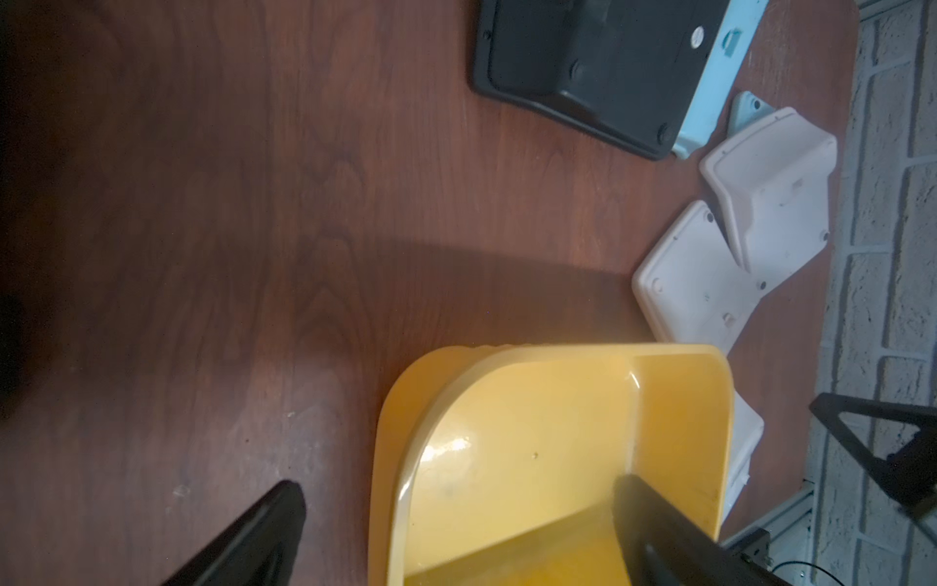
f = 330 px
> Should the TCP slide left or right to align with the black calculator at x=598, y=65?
Right.
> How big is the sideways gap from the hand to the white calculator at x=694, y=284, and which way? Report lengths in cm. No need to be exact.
20 cm right.
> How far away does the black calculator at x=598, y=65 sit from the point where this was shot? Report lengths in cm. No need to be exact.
17 cm.
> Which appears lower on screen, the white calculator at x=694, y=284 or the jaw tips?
The jaw tips.
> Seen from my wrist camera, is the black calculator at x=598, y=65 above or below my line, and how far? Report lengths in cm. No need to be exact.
11 cm up.
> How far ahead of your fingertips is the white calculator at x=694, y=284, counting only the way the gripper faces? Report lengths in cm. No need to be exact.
19 cm.
